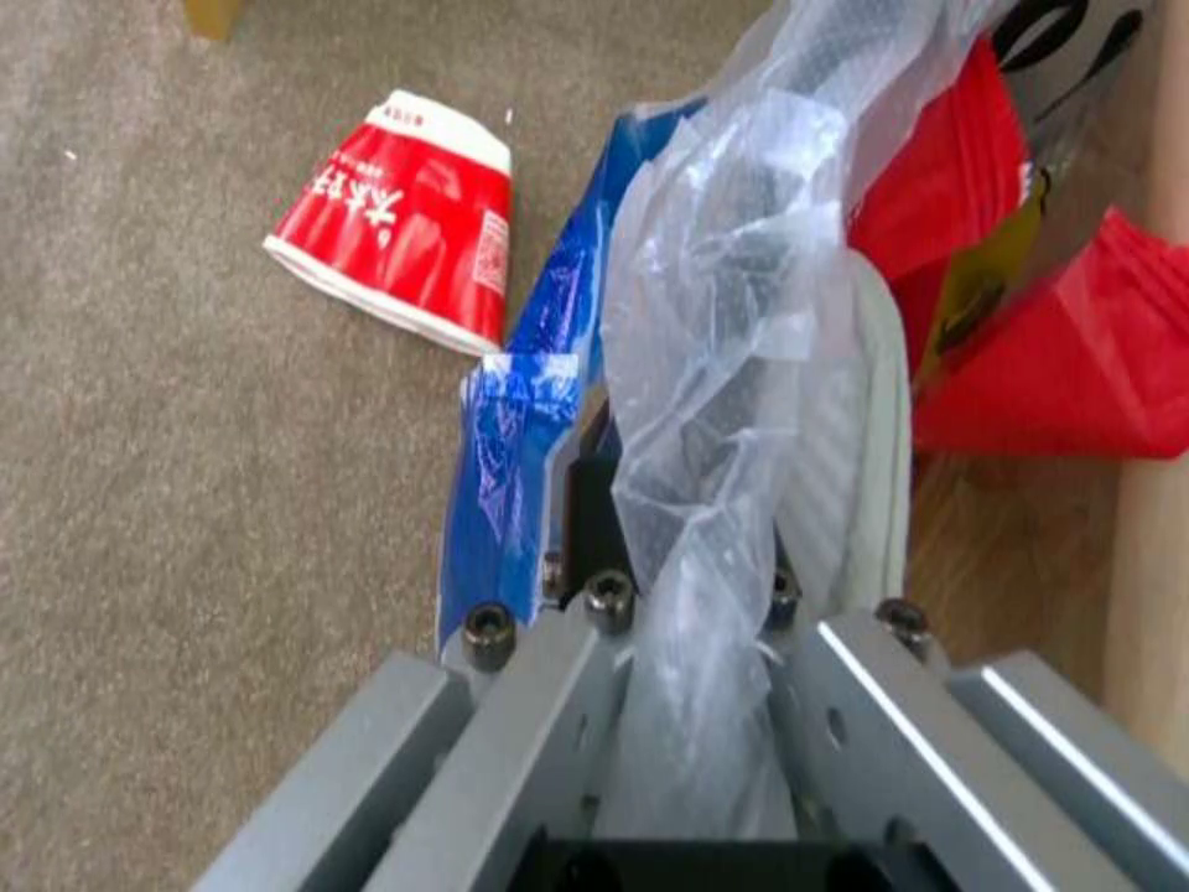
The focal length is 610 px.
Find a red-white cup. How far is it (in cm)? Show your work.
Pixel: (403, 234)
Edge pixels: (319, 168), (510, 258)
Apparent span = sqrt((510 - 319)**2 + (258 - 168)**2) = 211 px
Actual span ~ 13.3 cm
Depth = focal length * actual span / apparent span = 610 * 13.3 / 211 = 38.5 cm
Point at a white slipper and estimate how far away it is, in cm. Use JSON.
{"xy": [872, 410], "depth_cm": 11.2}
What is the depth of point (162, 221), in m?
0.396
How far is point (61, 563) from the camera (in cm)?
32.8
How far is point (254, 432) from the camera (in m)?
0.366
